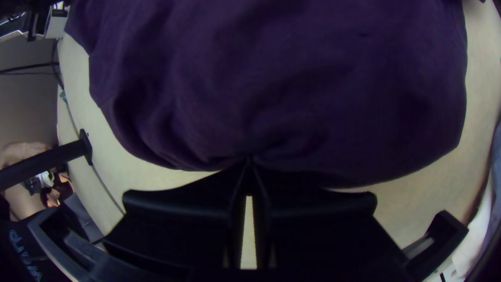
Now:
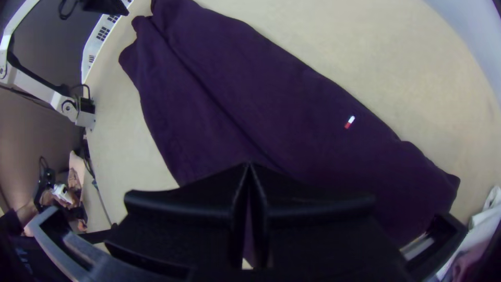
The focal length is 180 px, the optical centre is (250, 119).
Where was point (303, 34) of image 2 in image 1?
out of view
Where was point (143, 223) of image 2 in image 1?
on the gripper
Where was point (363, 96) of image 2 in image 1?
out of view
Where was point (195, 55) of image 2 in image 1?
out of view
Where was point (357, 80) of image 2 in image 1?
out of view
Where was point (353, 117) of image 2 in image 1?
out of view
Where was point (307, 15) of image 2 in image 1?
out of view
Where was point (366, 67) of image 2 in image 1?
out of view
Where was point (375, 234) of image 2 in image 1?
on the gripper
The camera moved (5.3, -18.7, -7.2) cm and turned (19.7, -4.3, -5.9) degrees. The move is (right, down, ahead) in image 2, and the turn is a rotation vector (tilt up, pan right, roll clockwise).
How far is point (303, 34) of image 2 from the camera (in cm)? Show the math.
Same point in image 1: out of view, so can't triangulate
Depth ≈ 18.7 cm
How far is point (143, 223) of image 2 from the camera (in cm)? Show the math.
Same point in image 1: it moves with the camera, so can't triangulate
Depth ≈ 3.5 cm
